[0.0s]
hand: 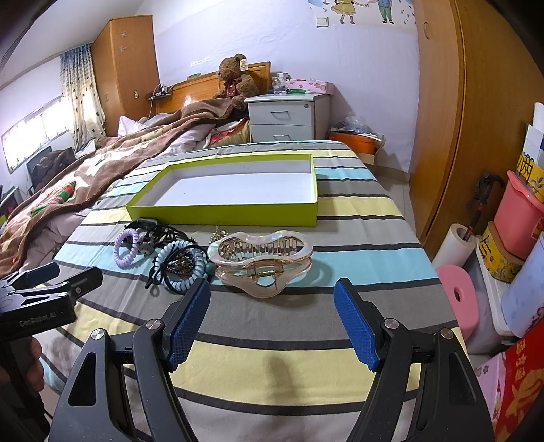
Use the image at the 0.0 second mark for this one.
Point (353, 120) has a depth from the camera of 118.6cm.
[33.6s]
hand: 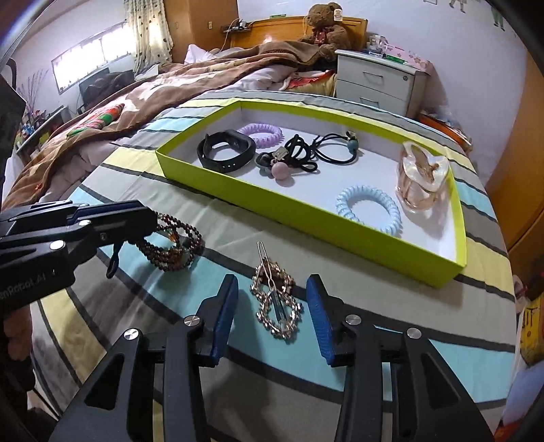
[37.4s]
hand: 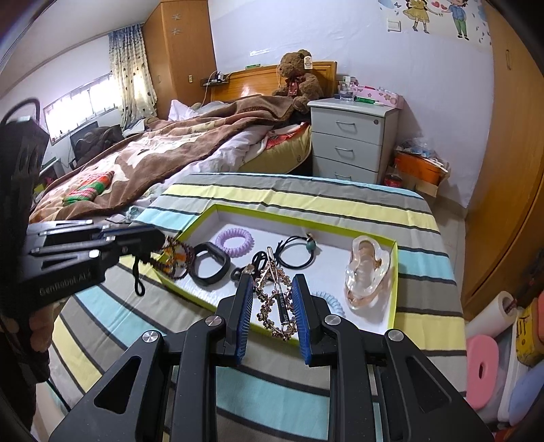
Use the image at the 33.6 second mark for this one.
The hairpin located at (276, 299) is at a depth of 12.1cm.
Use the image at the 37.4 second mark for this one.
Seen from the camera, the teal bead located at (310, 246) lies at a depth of 26.7cm.
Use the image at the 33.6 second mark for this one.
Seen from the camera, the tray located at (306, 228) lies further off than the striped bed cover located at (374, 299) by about 2.6cm.
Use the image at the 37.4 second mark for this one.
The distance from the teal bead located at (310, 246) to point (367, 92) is 115.9cm.
